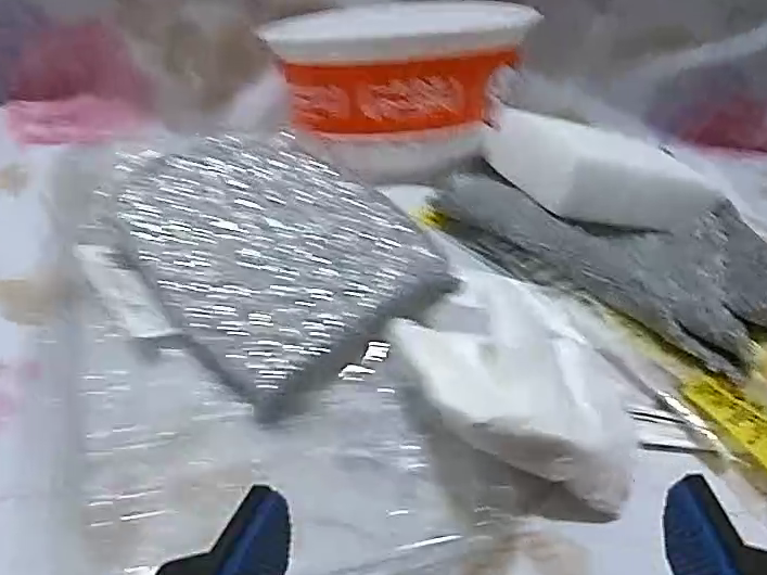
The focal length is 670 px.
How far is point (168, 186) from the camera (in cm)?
23.9
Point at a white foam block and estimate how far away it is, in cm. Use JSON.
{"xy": [585, 169], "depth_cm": 27.6}
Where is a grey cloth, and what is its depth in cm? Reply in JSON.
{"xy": [650, 262], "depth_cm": 27.3}
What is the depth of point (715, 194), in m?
0.317
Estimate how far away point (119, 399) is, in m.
0.195
